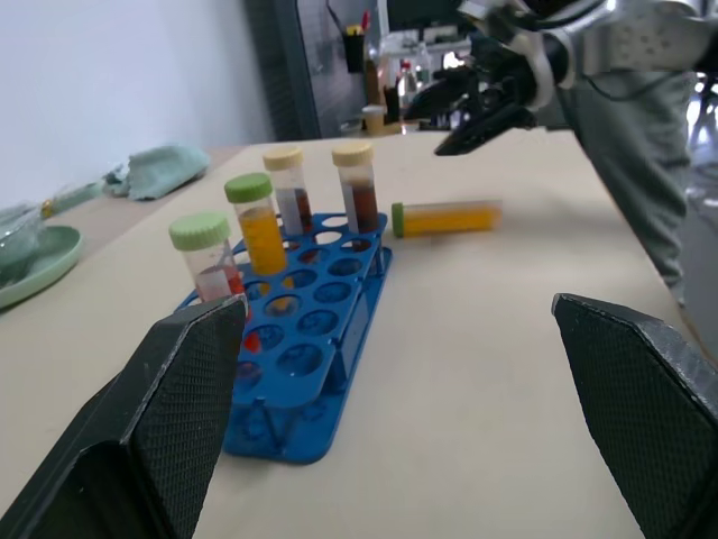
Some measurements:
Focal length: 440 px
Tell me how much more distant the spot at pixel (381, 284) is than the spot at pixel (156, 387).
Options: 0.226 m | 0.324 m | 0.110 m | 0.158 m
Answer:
0.324 m
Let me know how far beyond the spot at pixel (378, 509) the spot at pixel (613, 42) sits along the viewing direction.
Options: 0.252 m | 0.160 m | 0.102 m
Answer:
0.160 m
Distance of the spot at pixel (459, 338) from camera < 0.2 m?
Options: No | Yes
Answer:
No
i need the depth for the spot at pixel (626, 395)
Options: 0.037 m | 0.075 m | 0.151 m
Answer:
0.075 m
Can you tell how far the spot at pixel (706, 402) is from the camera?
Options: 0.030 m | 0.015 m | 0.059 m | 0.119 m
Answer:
0.059 m
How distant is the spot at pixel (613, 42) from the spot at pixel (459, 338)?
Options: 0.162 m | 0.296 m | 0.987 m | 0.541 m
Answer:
0.296 m
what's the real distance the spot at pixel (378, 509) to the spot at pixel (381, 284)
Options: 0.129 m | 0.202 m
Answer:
0.202 m
